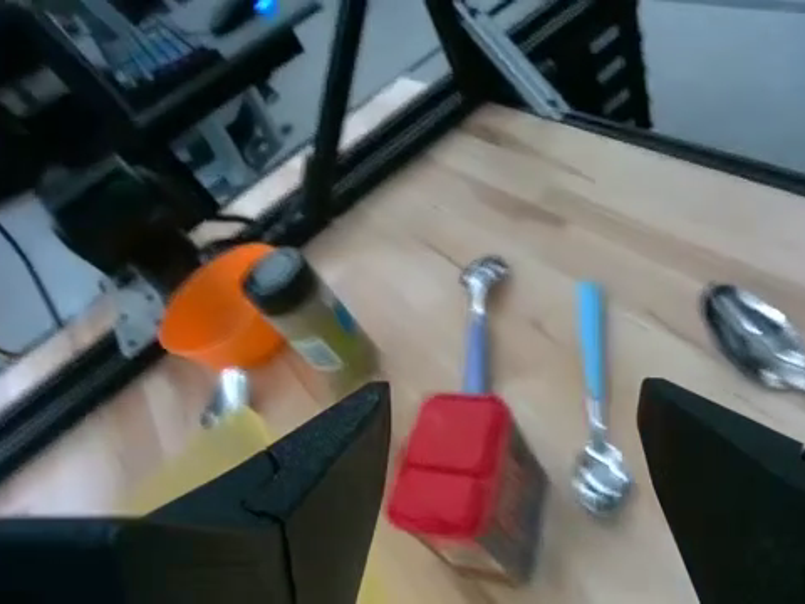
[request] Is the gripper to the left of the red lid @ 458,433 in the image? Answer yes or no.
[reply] No
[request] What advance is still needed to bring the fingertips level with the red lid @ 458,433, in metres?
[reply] 0.115 m
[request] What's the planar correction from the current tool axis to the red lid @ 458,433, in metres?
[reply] 0.014 m left and 0.082 m down
